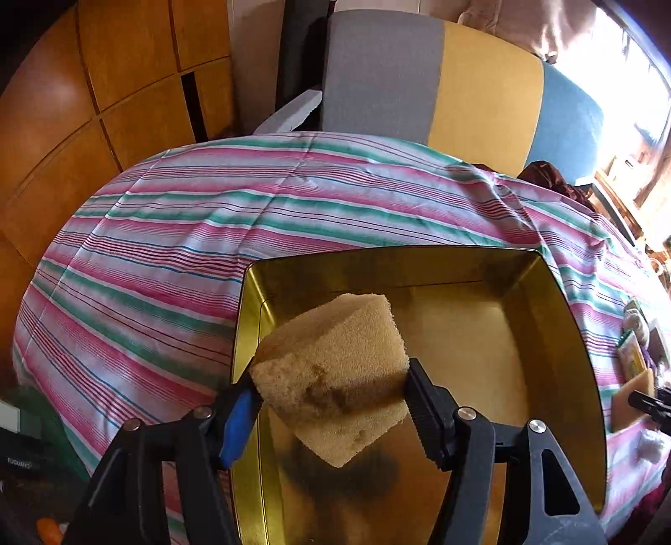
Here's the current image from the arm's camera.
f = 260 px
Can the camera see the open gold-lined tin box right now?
Yes
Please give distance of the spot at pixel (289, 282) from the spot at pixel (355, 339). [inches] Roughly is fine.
5 inches
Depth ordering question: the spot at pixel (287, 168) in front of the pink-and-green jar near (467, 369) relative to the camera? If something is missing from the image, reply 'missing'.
missing
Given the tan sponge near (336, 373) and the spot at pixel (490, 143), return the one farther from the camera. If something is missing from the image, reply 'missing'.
The spot at pixel (490, 143)
